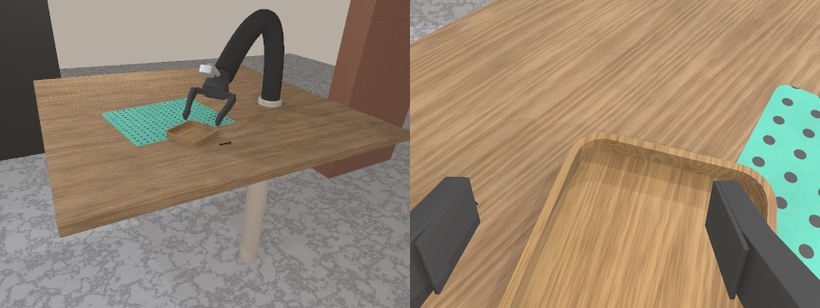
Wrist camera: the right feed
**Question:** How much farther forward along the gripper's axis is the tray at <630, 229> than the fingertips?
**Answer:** The approach-axis offset between the TCP and the tray at <630, 229> is 3.1 centimeters.

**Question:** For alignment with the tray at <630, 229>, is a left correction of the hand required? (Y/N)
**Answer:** N

